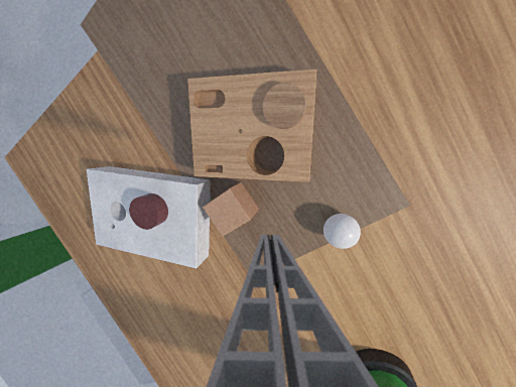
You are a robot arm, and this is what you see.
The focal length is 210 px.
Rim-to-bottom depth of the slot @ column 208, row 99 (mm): 11 millimetres
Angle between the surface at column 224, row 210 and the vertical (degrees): 90 deg
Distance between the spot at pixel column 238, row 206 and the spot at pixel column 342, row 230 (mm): 117 millimetres
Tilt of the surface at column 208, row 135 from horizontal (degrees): 0 deg
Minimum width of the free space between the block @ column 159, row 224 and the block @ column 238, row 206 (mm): 12 millimetres
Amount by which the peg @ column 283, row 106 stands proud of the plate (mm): 11 millimetres
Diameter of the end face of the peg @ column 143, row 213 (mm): 43 millimetres
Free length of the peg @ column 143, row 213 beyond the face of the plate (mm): 20 millimetres
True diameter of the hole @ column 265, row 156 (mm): 43 millimetres
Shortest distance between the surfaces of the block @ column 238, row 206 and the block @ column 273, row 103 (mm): 11 millimetres
